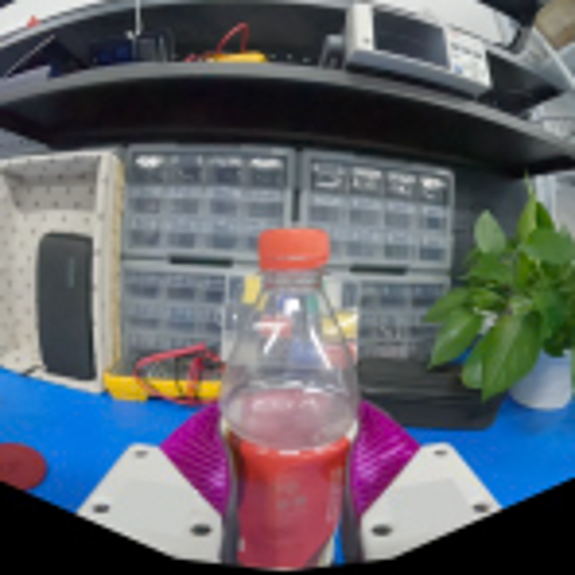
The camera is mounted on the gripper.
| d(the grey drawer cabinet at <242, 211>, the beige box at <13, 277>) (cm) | 44.2 |
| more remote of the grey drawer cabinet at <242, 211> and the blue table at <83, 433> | grey drawer cabinet |
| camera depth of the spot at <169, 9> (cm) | 42.9 |
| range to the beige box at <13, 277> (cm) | 46.2 |
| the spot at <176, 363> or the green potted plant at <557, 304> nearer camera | green potted plant at <557, 304> |
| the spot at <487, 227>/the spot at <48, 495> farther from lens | spot at <487, 227> |
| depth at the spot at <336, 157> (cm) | 50.7 |
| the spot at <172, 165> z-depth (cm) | 48.7 |
